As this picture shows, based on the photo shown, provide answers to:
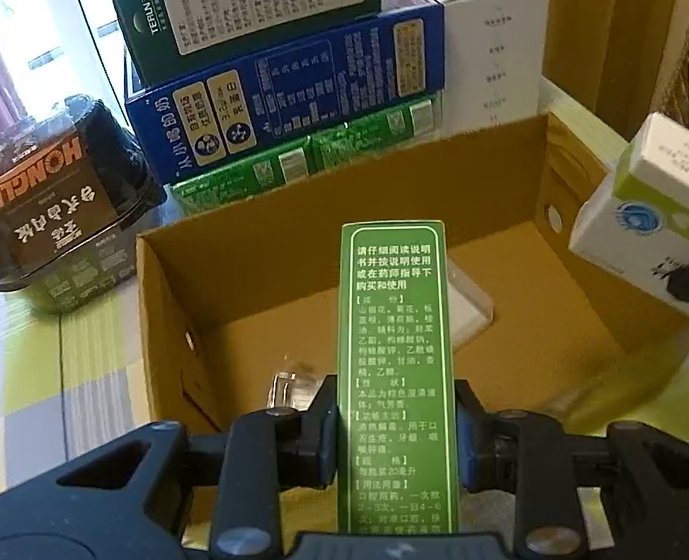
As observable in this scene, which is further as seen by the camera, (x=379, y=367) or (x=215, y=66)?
(x=215, y=66)

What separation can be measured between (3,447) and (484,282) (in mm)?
476

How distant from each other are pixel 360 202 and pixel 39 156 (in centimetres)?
26.8

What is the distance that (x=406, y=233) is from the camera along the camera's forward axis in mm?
146

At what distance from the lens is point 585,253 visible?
204 millimetres

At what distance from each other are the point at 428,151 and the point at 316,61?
12.3 cm

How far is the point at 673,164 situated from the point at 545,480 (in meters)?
0.126

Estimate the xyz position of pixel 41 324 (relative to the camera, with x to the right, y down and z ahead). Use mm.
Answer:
(-318, 48, 487)

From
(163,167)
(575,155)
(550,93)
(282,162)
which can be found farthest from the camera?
(550,93)

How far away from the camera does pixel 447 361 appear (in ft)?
0.426

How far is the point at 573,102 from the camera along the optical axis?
600 millimetres

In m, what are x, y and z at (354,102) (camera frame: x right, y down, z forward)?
(0.007, -0.157, 0.451)

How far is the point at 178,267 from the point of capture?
1.265 feet

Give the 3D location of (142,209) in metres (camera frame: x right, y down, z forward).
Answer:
(-0.183, -0.061, 0.450)

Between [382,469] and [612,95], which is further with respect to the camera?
[612,95]

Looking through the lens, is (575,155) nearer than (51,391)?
Yes

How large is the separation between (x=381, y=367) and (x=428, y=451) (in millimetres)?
24

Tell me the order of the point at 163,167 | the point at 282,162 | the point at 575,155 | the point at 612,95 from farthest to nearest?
the point at 612,95, the point at 282,162, the point at 163,167, the point at 575,155

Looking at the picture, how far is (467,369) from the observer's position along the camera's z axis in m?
0.406

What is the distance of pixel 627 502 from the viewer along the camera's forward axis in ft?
0.235

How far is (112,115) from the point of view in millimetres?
423

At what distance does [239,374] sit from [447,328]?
1.056 ft

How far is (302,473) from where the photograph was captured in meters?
0.104
